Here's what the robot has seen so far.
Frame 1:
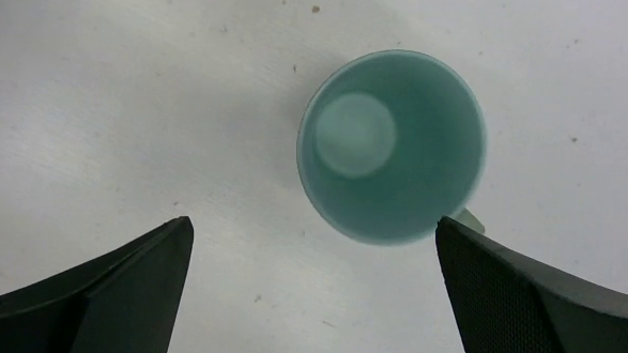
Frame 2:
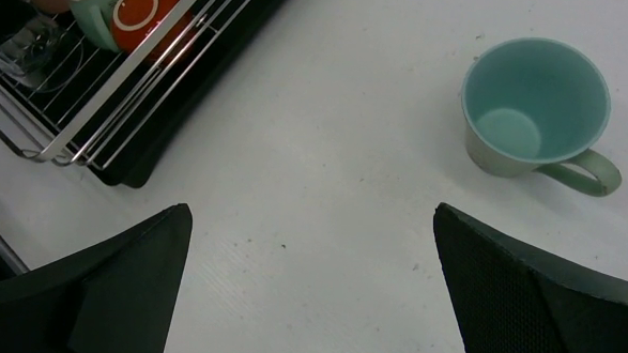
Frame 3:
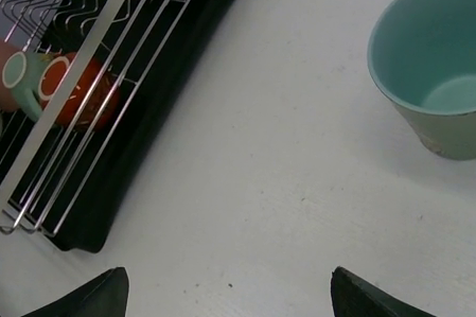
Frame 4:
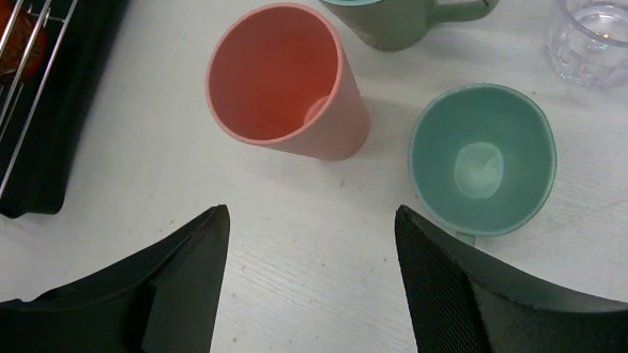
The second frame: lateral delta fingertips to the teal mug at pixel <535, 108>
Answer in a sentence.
The lateral shift required before the jaws line up with the teal mug at pixel <535, 108> is 8.3 inches to the right.
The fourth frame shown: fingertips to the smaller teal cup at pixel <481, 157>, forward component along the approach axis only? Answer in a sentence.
The fingertips would draw even with the smaller teal cup at pixel <481, 157> after a forward move of 4.5 inches.
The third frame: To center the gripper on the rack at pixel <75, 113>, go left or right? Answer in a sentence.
To grasp the rack at pixel <75, 113>, the jaws have to slide left.
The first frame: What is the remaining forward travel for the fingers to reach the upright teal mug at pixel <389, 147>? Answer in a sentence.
The remaining forward travel before the fingers are even with the upright teal mug at pixel <389, 147> is 4.8 inches.
